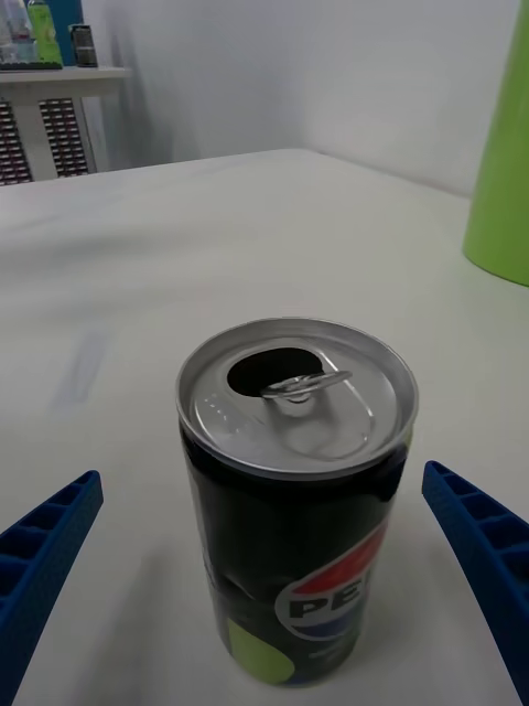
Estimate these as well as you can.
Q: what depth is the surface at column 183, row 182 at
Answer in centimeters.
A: The camera is 63.6 centimeters from the surface at column 183, row 182.
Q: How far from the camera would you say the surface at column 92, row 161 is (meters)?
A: 2.812 meters, roughly.
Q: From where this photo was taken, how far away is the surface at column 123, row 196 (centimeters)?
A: It's roughly 58.0 centimeters from the lens.
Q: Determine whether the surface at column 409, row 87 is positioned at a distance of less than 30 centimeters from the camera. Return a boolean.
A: False
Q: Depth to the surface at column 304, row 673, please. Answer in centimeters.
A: The depth is 12.7 centimeters.
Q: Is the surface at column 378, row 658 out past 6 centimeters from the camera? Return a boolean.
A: True
